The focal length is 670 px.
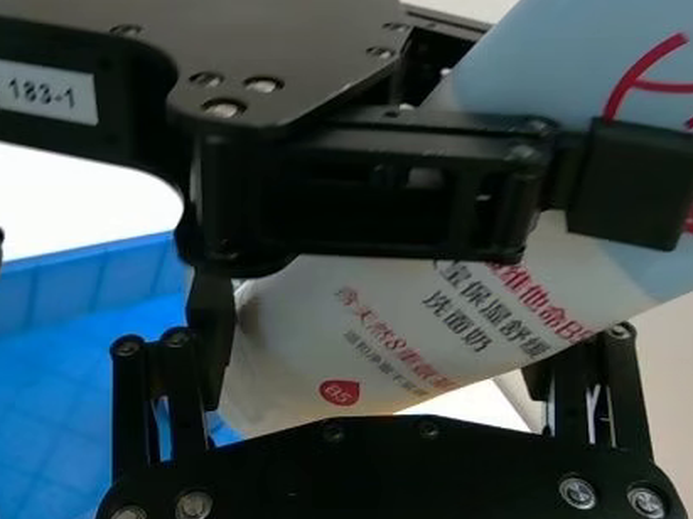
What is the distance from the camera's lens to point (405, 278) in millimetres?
117

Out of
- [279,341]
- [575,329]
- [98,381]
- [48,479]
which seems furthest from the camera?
[98,381]

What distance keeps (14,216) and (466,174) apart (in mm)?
512

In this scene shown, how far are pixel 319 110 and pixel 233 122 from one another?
1.5 cm

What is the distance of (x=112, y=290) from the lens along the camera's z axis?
0.492m

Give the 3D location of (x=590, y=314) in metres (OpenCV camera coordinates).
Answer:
(0.041, 0.009, 0.113)

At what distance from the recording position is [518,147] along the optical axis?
0.102 meters

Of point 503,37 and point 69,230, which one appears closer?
point 503,37

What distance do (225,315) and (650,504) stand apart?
3.40 inches

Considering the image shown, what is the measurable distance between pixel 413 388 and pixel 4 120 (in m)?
0.092

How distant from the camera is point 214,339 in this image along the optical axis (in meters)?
0.142

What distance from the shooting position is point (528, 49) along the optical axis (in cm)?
10.9

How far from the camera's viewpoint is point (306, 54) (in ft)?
0.382

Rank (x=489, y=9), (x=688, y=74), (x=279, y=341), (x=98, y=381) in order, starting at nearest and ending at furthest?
(x=688, y=74)
(x=279, y=341)
(x=98, y=381)
(x=489, y=9)

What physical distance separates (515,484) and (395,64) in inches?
2.88

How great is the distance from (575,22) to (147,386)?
10.5 cm

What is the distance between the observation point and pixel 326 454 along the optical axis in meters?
0.100

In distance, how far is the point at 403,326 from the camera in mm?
123

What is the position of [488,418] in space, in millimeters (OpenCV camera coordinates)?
(117, 131, 560)

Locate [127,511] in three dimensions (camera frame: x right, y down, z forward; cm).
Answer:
(-3.1, 3.5, 9.5)

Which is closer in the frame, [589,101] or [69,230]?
[589,101]

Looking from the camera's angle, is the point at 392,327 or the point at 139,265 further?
the point at 139,265

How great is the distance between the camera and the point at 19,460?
400mm
